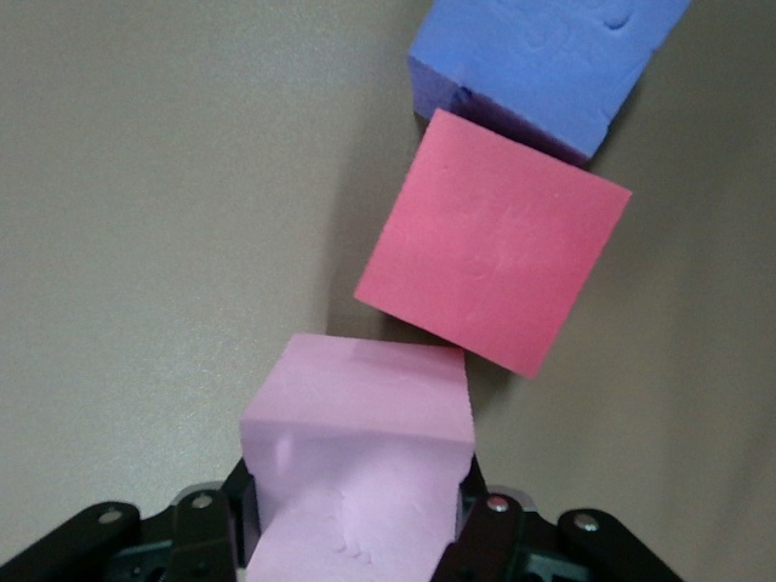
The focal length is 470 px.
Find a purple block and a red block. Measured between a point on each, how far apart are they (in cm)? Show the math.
Purple block: pixel (540, 61), depth ≈ 12.6 cm
Red block: pixel (491, 237), depth ≈ 13.5 cm
Gap in the image plane ≈ 4.8 cm
Depth gap = 13.5 - 12.6 = 0.9 cm
Distance = √(gap in the image plane² + depth gap²) = √(4.8² + 0.9²) = 4.9 cm
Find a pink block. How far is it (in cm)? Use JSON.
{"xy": [359, 468], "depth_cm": 13.2}
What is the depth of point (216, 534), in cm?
9.7
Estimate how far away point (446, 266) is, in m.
0.14
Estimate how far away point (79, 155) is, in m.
0.18
